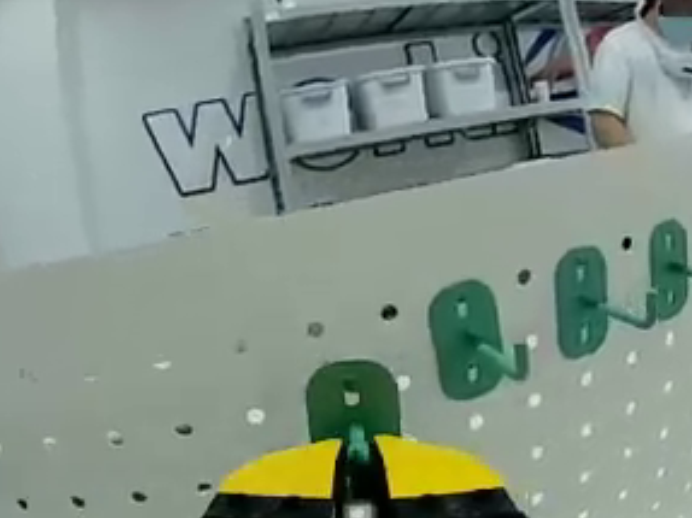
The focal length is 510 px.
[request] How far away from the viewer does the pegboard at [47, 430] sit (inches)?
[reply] Looks like 6.0 inches.
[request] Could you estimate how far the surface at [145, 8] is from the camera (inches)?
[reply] Looks like 91.0 inches.
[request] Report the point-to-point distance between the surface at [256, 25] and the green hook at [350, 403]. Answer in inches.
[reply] My estimate is 77.2 inches.
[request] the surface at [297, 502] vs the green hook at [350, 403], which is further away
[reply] That's the green hook at [350, 403].
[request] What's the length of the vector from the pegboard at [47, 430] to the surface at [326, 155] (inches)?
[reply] The distance is about 96.3 inches.
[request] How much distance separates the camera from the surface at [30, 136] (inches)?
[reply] 79.4 inches, roughly.
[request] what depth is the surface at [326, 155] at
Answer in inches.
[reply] 99.5 inches or so.
